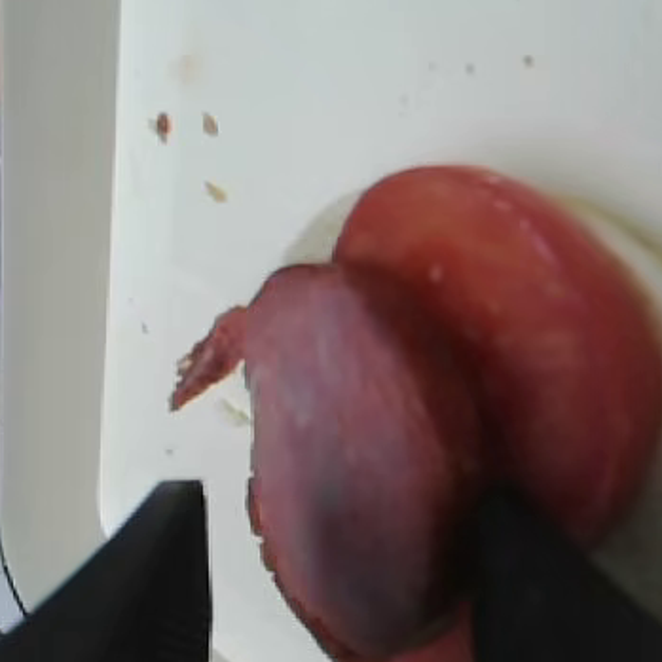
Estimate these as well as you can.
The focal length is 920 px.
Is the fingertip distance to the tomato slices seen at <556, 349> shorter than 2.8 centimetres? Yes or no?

No.

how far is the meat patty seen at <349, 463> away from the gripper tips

0.5 inches.

